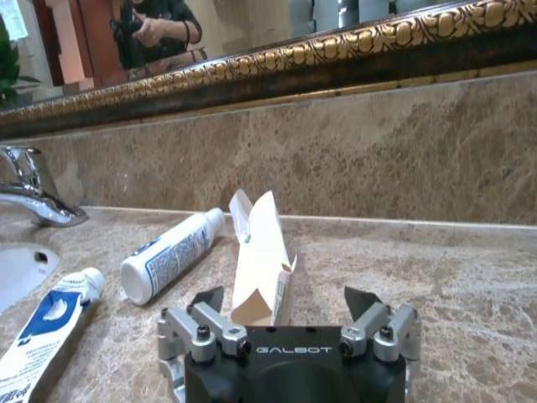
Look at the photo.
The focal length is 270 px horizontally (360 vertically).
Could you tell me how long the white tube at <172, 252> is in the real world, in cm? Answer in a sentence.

Lengthwise, the white tube at <172, 252> comes in at around 13.8 cm.

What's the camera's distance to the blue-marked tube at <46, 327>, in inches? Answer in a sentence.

From where the picture was taken, the blue-marked tube at <46, 327> is about 8.8 in away.

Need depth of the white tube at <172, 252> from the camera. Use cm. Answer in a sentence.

The distance from the camera to the white tube at <172, 252> is 28.9 cm.

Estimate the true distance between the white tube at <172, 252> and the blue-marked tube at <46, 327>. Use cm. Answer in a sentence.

The blue-marked tube at <46, 327> lies at a distance from the white tube at <172, 252> of about 11.1 cm.

